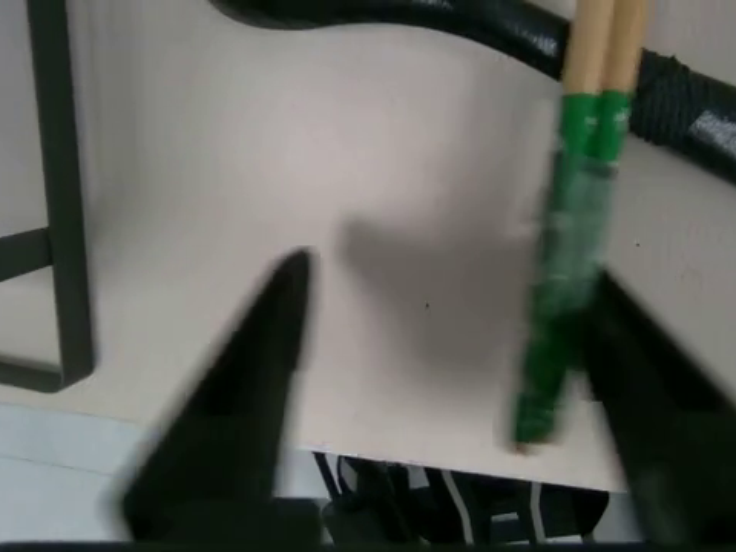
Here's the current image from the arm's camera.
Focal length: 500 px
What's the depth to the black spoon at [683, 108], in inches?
4.1in
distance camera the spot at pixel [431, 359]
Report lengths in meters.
0.150m
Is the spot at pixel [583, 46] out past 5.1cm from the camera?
yes
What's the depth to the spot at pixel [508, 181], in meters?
0.133m
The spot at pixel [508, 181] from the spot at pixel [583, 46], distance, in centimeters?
4.4cm
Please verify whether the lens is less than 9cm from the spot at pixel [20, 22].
no
